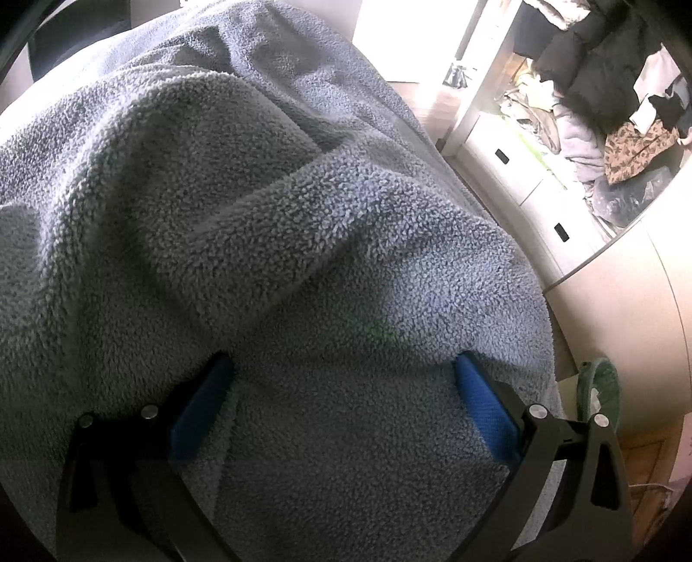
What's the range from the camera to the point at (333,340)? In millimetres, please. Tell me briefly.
Close to 105 millimeters.
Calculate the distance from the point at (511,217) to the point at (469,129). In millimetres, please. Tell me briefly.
494 millimeters
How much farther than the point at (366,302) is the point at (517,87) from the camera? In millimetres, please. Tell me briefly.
That's about 640 millimeters.
